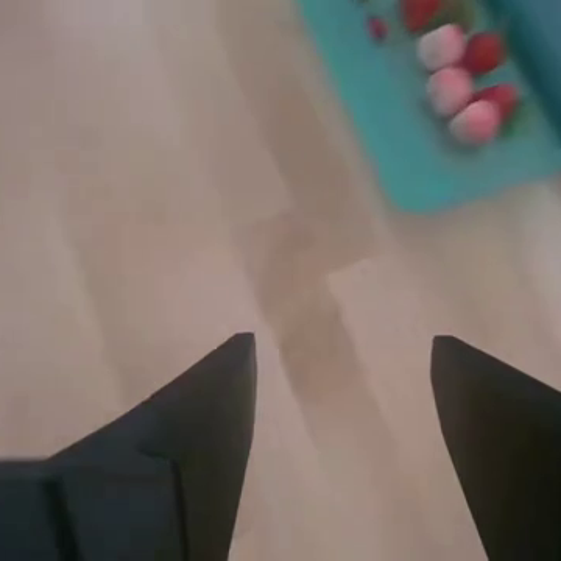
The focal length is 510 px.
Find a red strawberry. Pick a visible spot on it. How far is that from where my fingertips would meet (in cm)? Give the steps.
Where the fingertips would meet: at (352, 366), depth ≈ 10.9 cm
Red strawberry: at (485, 55), depth ≈ 39.6 cm
Ahead = object depth - fingertip depth = 39.6 - 10.9 = 28.7 cm
Right of the fingertips ≈ 13.2 cm
Down from the fingertips ≈ -19.5 cm
Distance = sqrt(ahead^2 + right^2 + down^2) = sqrt(28.7^2 + 13.2^2 + (-19.5)^2) = 37.1 cm
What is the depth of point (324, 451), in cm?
29.8
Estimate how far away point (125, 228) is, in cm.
30.7
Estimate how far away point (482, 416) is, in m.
0.083
